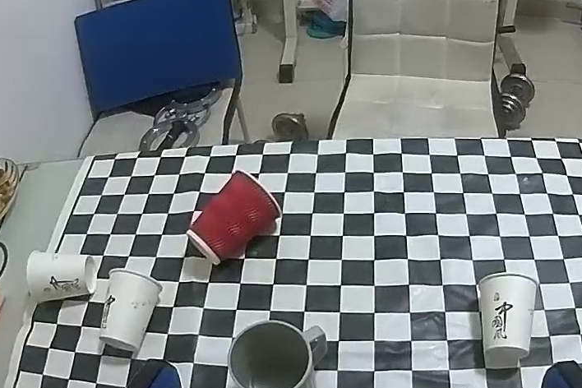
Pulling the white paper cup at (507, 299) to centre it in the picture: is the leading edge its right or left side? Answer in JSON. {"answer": "left"}
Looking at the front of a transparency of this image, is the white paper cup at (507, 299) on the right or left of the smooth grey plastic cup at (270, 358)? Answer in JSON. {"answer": "right"}
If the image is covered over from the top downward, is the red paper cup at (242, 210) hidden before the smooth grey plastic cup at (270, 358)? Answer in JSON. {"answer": "yes"}
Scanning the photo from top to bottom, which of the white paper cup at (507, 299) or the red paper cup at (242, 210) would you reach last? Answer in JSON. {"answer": "the white paper cup"}
